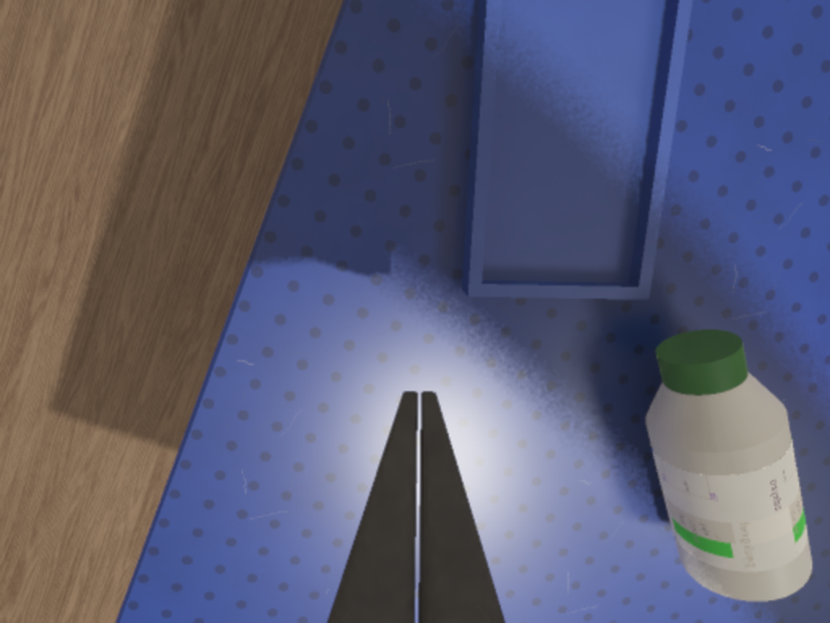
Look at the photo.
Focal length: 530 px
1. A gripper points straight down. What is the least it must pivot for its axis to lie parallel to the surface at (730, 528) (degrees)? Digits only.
57
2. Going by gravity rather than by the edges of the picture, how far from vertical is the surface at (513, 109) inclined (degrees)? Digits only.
90
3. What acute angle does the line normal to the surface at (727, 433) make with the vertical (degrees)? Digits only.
36
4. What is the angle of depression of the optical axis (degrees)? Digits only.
75
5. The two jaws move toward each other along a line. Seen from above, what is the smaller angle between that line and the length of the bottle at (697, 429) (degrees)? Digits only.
70
